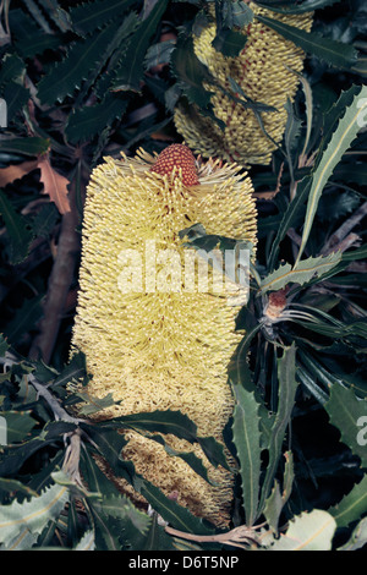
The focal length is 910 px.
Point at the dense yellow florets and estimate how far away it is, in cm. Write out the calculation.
Location: (153, 319)
Endpoints: (146, 154), (182, 503)
Apparent span = √((182 − 146)² + (503 − 154)²) = 351 px
Actual span ≈ 17.7 cm
Distance = focal length × actual span ÷ apparent span = 910 × 17.7 ÷ 351 = 45.9 cm
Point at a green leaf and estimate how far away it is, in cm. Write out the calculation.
Location: (280, 415)
Endpoints: (261, 510), (292, 344)
Apparent span = √((292 − 261)² + (510 − 344)²) = 169 px
Actual span ≈ 8.3 cm
Distance = focal length × actual span ÷ apparent span = 910 × 8.3 ÷ 169 = 44.7 cm
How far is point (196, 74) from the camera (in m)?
0.522
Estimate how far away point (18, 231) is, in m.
0.577
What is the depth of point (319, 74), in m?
0.601
